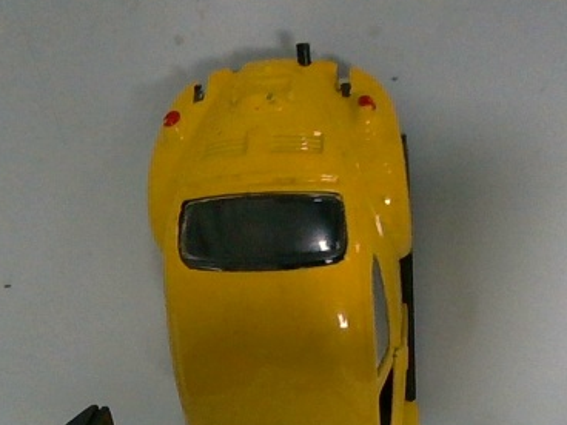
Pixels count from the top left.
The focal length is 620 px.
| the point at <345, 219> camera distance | 8.7 cm |
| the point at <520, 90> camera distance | 10.9 cm |
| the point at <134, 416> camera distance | 15.5 cm |
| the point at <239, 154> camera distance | 9.2 cm |
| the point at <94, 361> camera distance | 14.9 cm |
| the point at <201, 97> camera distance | 10.6 cm |
